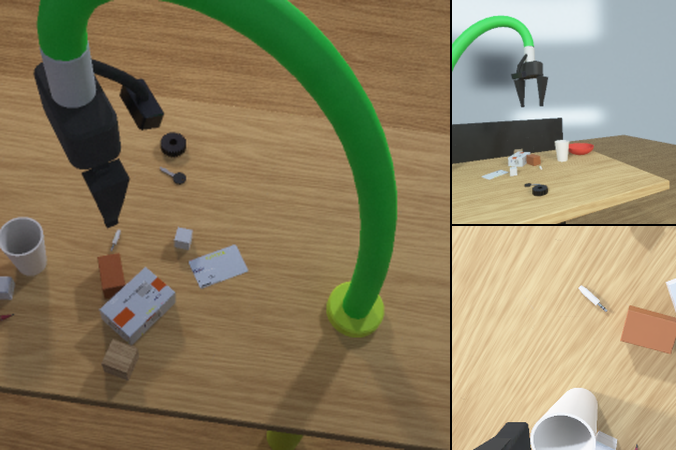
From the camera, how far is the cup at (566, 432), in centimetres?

38.6 cm.

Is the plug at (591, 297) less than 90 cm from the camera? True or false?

True.

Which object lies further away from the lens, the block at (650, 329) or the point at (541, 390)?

The point at (541, 390).

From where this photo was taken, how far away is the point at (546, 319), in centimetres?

39.4 cm.

